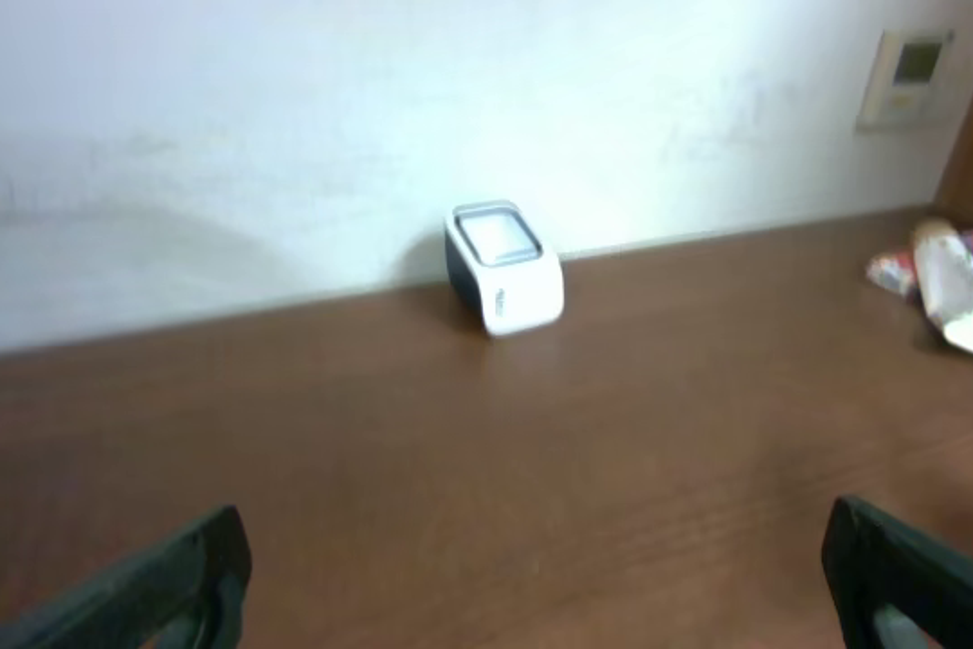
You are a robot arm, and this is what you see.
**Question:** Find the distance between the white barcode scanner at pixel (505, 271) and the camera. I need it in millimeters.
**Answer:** I'd estimate 561 mm.

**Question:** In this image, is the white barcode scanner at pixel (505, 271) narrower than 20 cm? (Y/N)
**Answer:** Y

